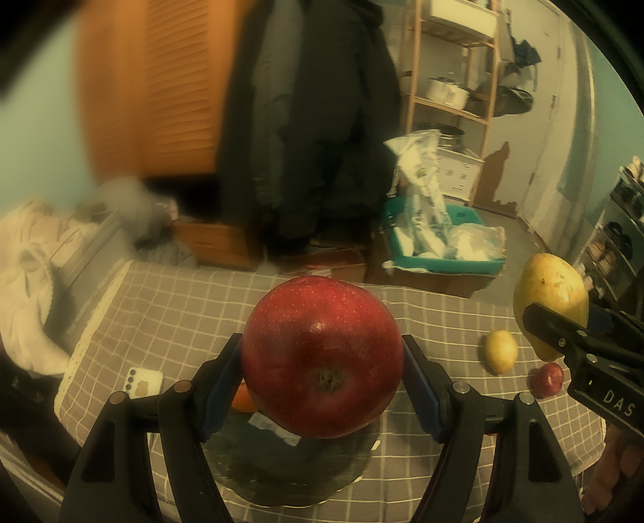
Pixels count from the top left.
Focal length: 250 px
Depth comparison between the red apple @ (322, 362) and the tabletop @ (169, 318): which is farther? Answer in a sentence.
The farther one is the tabletop.
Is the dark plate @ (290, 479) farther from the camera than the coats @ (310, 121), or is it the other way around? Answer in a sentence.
The coats lie farther out.
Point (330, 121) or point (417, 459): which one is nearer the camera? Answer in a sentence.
Point (417, 459) is nearer.
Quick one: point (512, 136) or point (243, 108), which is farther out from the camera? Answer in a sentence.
Point (512, 136) sits farther back.
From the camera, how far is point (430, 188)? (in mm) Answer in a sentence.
That's 646 mm.
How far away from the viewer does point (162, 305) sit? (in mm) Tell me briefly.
Maybe 405 mm.
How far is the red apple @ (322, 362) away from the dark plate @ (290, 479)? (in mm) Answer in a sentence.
They're about 283 mm apart.
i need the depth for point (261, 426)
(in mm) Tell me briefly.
About 282 mm from the camera.
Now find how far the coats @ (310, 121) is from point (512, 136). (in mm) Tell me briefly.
roughly 1628 mm
